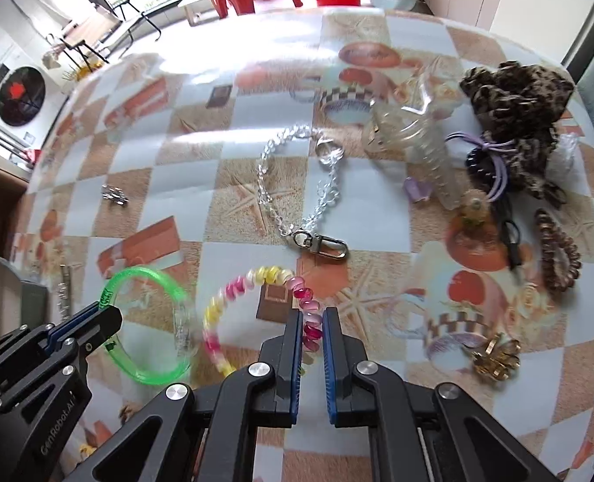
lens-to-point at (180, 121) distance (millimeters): 206
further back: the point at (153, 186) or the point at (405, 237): point at (153, 186)
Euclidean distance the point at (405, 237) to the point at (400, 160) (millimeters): 53
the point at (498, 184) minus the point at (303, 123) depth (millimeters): -47
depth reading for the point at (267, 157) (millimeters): 179
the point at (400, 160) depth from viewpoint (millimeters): 163
